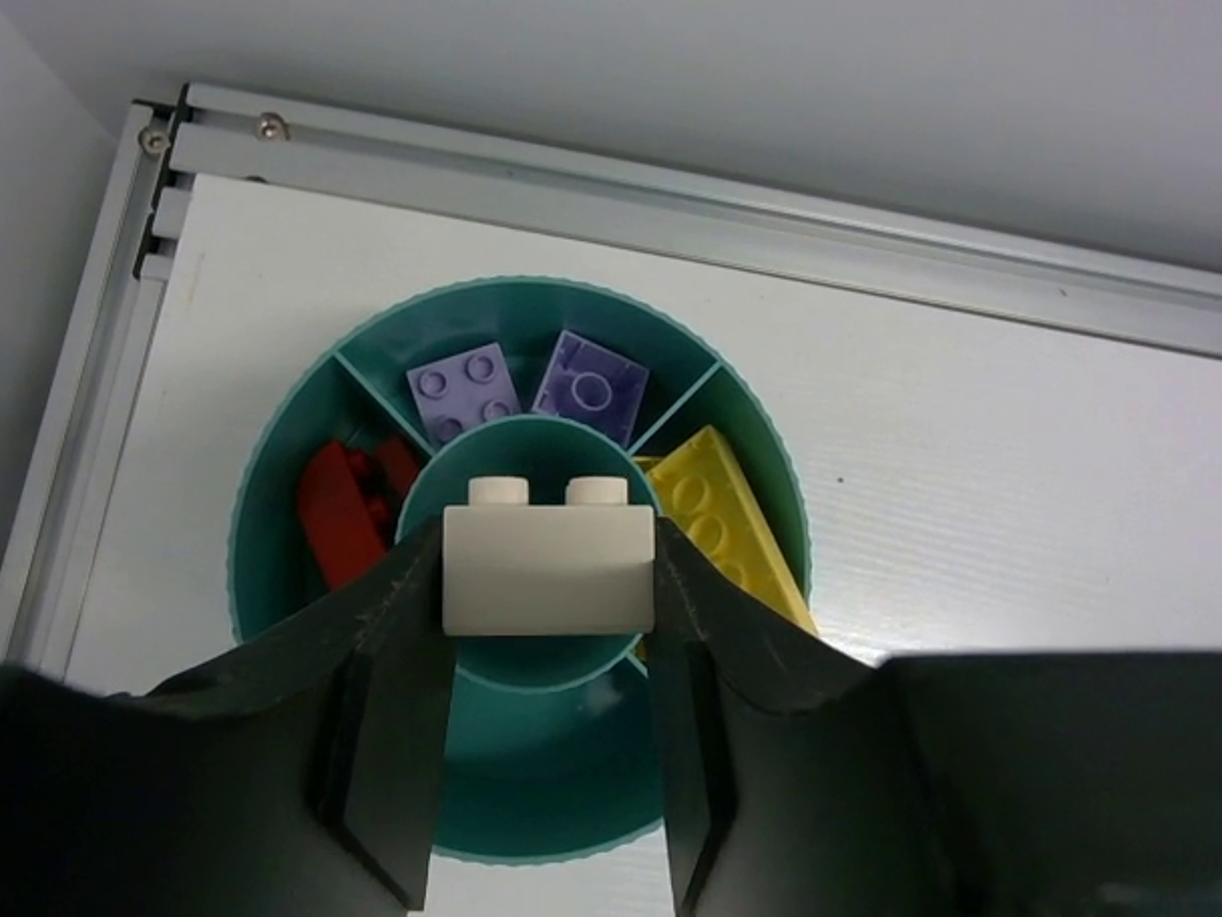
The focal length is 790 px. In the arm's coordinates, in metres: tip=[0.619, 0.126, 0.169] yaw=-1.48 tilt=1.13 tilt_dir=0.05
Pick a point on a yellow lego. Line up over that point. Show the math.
Yellow lego: at (730, 525)
Going straight down, the gripper lands at: (551, 533)
Gap right in the picture ≈ 0.054 m
Gap up in the picture ≈ 0.011 m
Picture right, in the arm's axes = (cos(yaw), sin(yaw)) = (cos(-1.48), sin(-1.48)) = (0.091, -0.996)
Picture up, in the arm's axes = (-sin(yaw), cos(yaw)) = (0.996, 0.091)
Move = gap right * picture right + gap up * picture up = 0.054 * (0.091, -0.996) + 0.011 * (0.996, 0.091) = (0.016, -0.053) m
Goal = tip + move = (0.619, 0.126) + (0.016, -0.053) = (0.635, 0.073) m
Distance to move = sqrt(0.016^2 + (-0.053)^2) = 0.055 m
Lined up to begin with (within 0.02 m)? 0.055 >= 0.02, so no
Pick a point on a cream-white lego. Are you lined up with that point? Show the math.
Cream-white lego: at (549, 574)
Going straight down, the gripper lands at: (551, 533)
Gap right in the picture ≈ -0.002 m
Gap up in the picture ≈ -0.009 m
Picture right, in the arm's axes = (cos(yaw), sin(yaw)) = (cos(-1.48), sin(-1.48)) = (0.091, -0.996)
Picture up, in the arm's axes = (-sin(yaw), cos(yaw)) = (0.996, 0.091)
Move = gap right * picture right + gap up * picture up = -0.002 * (0.091, -0.996) + (-0.009) * (0.996, 0.091) = (-0.009, 0.001) m
Goal = tip + move = (0.619, 0.126) + (-0.009, 0.001) = (0.610, 0.127) m
Distance to move = sqrt((-0.009)^2 + 0.001^2) = 0.009 m
Lined up (within 0.02 m)? 0.009 < 0.02, so yes
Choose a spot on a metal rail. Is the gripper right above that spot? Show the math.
Metal rail: at (740, 202)
Going straight down, the gripper lands at: (551, 533)
Gap right in the picture ≈ 0.091 m
Gap up in the picture ≈ 0.167 m
Picture right, in the arm's axes = (cos(yaw), sin(yaw)) = (cos(-1.48), sin(-1.48)) = (0.091, -0.996)
Picture up, in the arm's axes = (-sin(yaw), cos(yaw)) = (0.996, 0.091)
Move = gap right * picture right + gap up * picture up = 0.091 * (0.091, -0.996) + 0.167 * (0.996, 0.091) = (0.175, -0.075) m
Goal = tip + move = (0.619, 0.126) + (0.175, -0.075) = (0.794, 0.051) m
Distance to move = sqrt(0.175^2 + (-0.075)^2) = 0.190 m
Lined up (within 0.02 m)? 0.190 >= 0.02, so no
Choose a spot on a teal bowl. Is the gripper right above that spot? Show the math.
Teal bowl: at (260, 535)
Going straight down, the gripper lands at: (551, 533)
Gap right in the picture ≈ -0.075 m
Gap up in the picture ≈ 0.008 m
Picture right, in the arm's axes = (cos(yaw), sin(yaw)) = (cos(-1.48), sin(-1.48)) = (0.091, -0.996)
Picture up, in the arm's axes = (-sin(yaw), cos(yaw)) = (0.996, 0.091)
Move = gap right * picture right + gap up * picture up = -0.075 * (0.091, -0.996) + 0.008 * (0.996, 0.091) = (0.001, 0.075) m
Goal = tip + move = (0.619, 0.126) + (0.001, 0.075) = (0.620, 0.201) m
Distance to move = sqrt(0.001^2 + 0.075^2) = 0.075 m
Lined up (within 0.02 m)? 0.075 >= 0.02, so no
